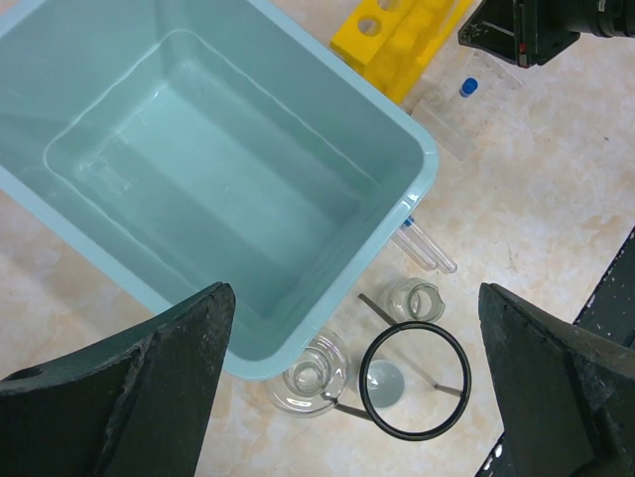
Q: If the left and right halves of the photo were swapped, would the part of the teal bin at 164,119 end up in the right half?
Options: no | yes
A: yes
Q: Is the gripper's right side, from the camera's view, the side facing the blue cap at 471,84?
Options: no | yes
A: yes
